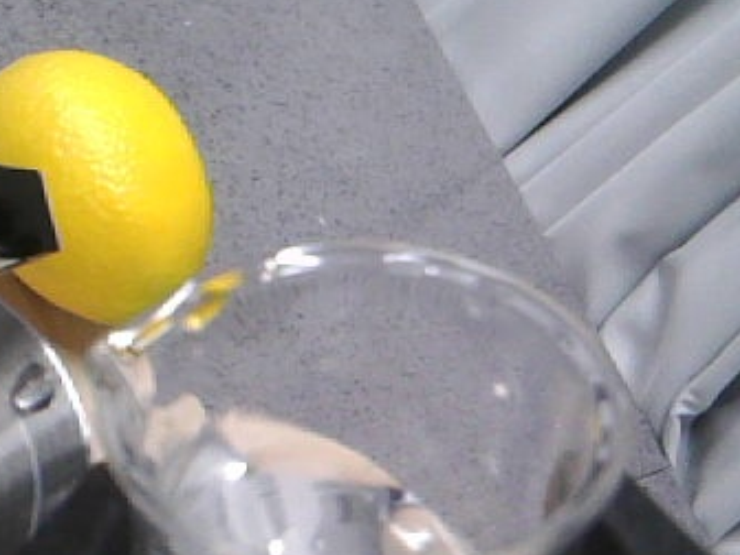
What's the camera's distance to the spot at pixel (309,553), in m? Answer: ~0.140 m
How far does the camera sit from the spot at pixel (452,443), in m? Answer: ~0.148 m
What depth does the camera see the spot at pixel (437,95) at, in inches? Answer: ~25.0 in
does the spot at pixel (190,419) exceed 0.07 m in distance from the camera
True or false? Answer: true
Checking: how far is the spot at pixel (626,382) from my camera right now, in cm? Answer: ~60.7 cm
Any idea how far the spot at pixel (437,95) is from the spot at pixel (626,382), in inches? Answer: ~7.8 in
